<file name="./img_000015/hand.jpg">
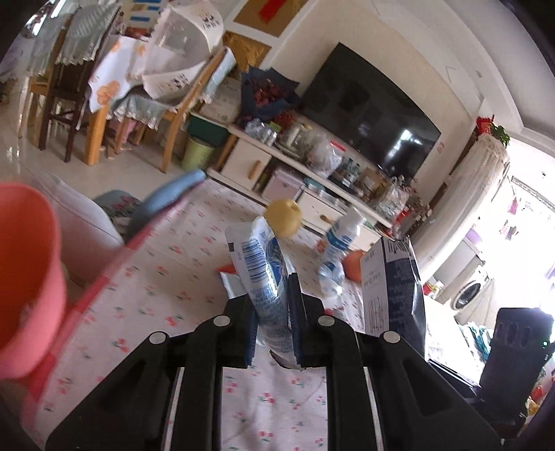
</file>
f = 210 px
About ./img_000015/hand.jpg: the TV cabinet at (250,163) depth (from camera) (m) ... 1.4
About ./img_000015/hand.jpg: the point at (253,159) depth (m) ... 1.3
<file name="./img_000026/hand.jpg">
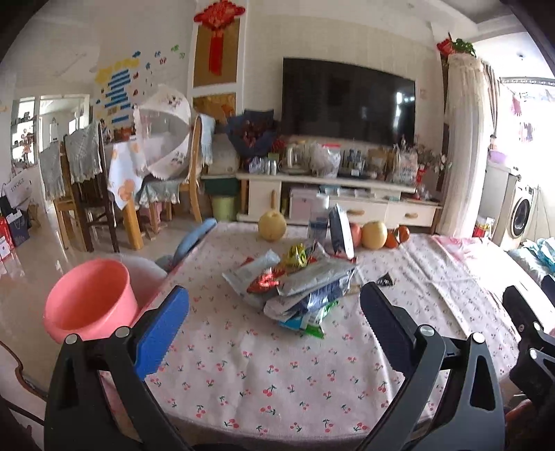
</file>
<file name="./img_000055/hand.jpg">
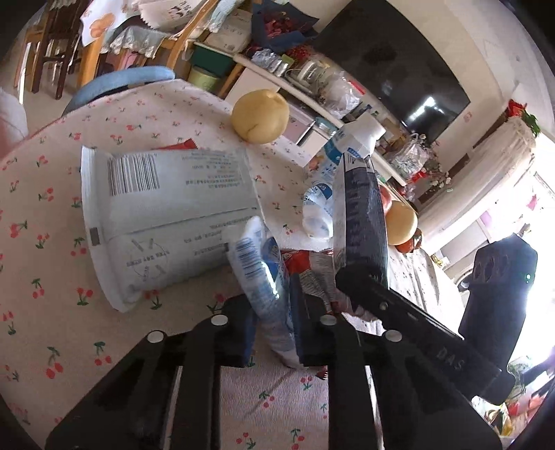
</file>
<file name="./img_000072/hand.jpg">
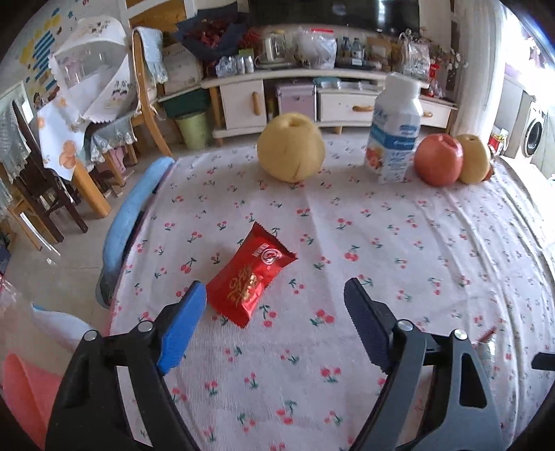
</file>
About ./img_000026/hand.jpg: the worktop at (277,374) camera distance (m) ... 0.2
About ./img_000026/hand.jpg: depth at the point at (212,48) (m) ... 1.4
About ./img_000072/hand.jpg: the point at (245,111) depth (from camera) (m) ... 1.1
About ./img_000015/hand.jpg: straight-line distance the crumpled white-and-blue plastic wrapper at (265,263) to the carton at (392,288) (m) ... 0.1
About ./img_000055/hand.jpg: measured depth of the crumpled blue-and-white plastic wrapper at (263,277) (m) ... 0.1
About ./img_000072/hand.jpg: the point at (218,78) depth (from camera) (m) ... 0.9
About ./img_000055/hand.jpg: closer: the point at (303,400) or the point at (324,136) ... point at (303,400)
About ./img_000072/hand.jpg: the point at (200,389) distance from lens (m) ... 0.1
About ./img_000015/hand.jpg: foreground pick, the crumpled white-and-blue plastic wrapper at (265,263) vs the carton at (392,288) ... crumpled white-and-blue plastic wrapper
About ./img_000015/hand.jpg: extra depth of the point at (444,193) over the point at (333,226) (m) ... 1.1
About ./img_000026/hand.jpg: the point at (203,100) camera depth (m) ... 1.6
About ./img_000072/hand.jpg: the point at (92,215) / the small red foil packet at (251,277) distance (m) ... 1.4
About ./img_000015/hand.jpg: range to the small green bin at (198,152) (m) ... 1.4
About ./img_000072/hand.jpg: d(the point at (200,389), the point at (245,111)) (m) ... 1.2
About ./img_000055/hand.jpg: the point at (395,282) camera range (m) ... 0.3
